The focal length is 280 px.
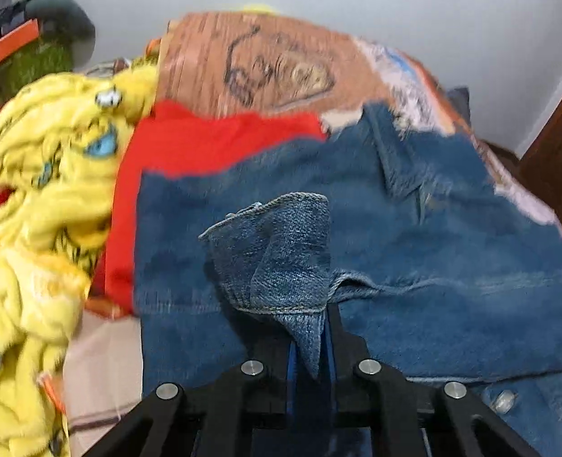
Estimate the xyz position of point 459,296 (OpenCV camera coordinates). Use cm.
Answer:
(13.2, 5.0, 17.1)

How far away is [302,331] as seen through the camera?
3.69 inches

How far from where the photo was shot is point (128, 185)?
0.754 ft

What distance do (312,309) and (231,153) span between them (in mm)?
205

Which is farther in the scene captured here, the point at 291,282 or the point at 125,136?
the point at 125,136

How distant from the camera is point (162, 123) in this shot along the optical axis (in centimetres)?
27.5

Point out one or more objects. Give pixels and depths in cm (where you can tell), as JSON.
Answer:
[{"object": "yellow fleece garment", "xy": [29, 269]}, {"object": "red cloth", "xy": [200, 147], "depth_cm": 26.7}]

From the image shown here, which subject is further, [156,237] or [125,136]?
[125,136]

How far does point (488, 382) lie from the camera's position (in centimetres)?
12.1

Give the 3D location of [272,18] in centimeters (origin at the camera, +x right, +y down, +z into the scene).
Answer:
(-3.3, -47.2, 49.6)

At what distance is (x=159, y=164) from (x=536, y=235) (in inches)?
16.78

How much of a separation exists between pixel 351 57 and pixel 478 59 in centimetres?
126.7

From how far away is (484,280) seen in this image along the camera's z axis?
0.610 ft

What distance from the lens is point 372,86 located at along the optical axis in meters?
0.438

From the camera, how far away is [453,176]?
0.258m

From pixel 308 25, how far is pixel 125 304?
0.678m

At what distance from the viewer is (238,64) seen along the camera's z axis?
40.5 centimetres

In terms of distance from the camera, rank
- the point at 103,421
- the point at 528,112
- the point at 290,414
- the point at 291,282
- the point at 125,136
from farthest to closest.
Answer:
1. the point at 528,112
2. the point at 125,136
3. the point at 103,421
4. the point at 291,282
5. the point at 290,414
